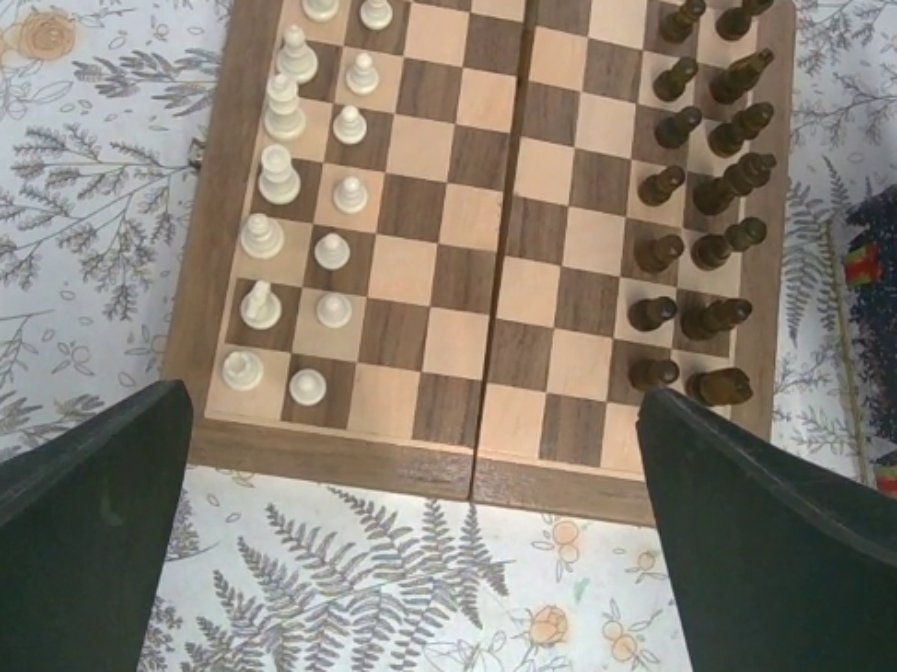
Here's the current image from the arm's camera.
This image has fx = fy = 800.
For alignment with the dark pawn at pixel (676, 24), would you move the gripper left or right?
right
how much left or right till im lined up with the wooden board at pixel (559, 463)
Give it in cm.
right 6.2 centimetres
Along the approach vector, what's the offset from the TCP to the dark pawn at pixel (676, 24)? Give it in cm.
28.7 centimetres
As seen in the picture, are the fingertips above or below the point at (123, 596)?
above
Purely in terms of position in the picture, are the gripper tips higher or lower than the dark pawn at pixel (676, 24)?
lower
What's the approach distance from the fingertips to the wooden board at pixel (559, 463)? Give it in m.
0.096 metres
